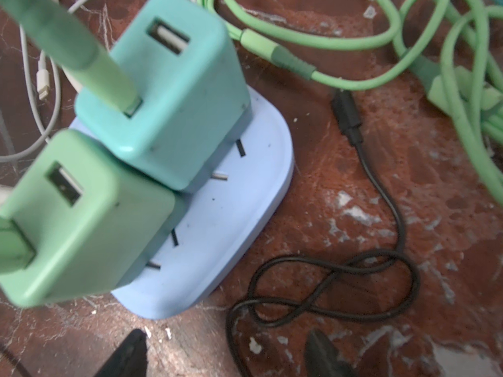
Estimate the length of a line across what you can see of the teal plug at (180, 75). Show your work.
Physical size ~ 3.9 cm
Edge pixels: (123, 161), (219, 18)
Size in the image = sqrt((219 - 123)**2 + (161 - 18)**2) = 172 px
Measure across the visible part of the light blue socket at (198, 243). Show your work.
Physical size ~ 8.9 cm
Edge pixels: (148, 319), (283, 117)
Size in the image = sqrt((283 - 148)**2 + (319 - 117)**2) = 243 px
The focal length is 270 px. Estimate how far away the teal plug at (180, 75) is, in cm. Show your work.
Distance from the camera = focal length * physical size / size in the image = 270 * 3.9 / 172 = 6.1 cm
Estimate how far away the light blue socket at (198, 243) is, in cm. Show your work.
Distance from the camera = focal length * physical size / size in the image = 270 * 8.9 / 243 = 9.9 cm
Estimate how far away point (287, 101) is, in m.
0.137
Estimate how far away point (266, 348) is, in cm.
11.9
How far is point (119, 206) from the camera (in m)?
0.067
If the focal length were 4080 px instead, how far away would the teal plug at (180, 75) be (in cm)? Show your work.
Distance from the camera = focal length * physical size / size in the image = 4080 * 3.9 / 172 = 92.5 cm
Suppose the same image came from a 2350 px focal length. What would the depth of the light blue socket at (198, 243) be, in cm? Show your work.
Distance from the camera = focal length * physical size / size in the image = 2350 * 8.9 / 243 = 86.1 cm
